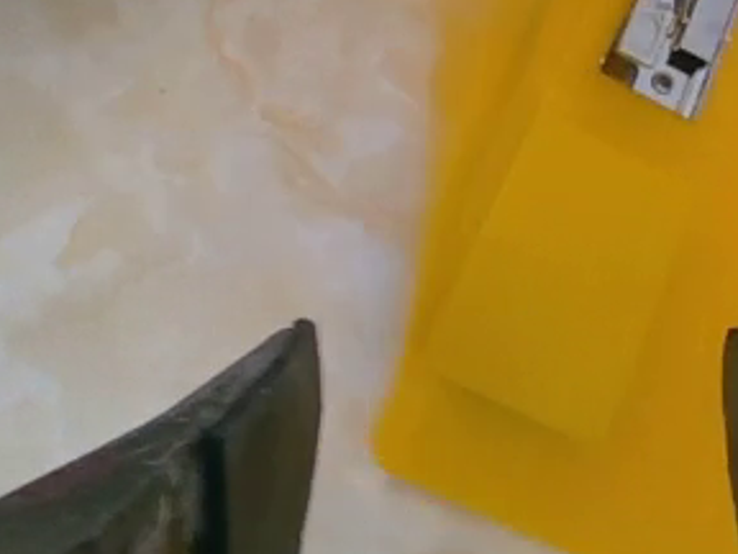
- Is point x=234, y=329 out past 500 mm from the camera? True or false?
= False.
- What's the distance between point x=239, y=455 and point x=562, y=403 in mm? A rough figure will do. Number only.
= 154
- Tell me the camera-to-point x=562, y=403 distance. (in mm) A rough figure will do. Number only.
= 251
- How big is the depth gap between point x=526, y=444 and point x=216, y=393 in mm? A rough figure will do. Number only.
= 123
